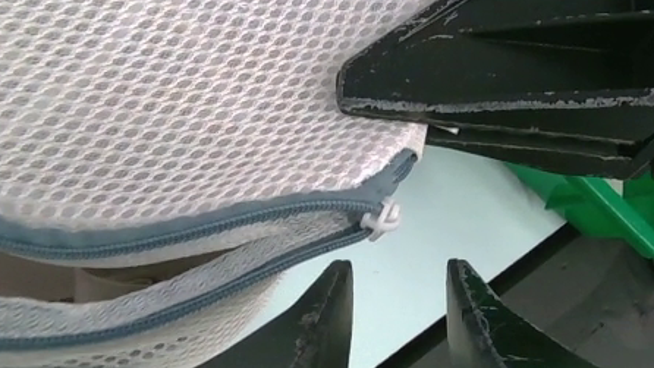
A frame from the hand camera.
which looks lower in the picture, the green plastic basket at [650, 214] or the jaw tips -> the jaw tips
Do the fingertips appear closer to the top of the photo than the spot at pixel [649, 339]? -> yes
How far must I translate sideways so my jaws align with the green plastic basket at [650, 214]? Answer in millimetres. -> right: 160
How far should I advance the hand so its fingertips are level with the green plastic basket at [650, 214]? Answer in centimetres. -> 13.8
